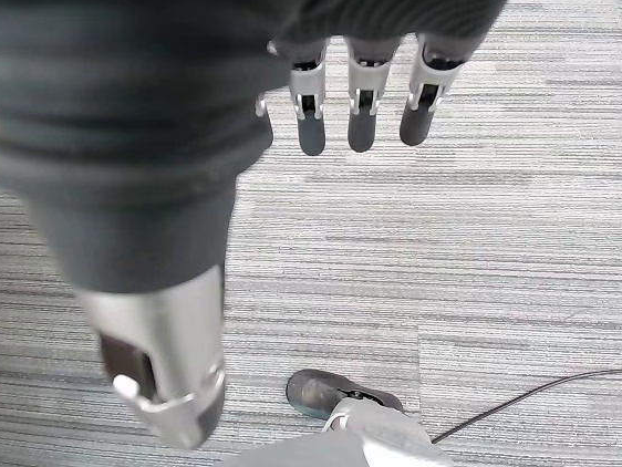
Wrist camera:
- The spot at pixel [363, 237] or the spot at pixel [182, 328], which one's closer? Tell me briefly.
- I'd say the spot at pixel [182, 328].
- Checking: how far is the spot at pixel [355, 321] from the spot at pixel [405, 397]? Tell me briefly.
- Looks like 12 centimetres.
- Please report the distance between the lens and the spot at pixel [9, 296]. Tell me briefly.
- Looks like 56 centimetres.
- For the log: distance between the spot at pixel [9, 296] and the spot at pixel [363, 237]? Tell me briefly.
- 60 centimetres or so.
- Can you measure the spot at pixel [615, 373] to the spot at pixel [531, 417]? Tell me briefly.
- Estimated: 13 centimetres.
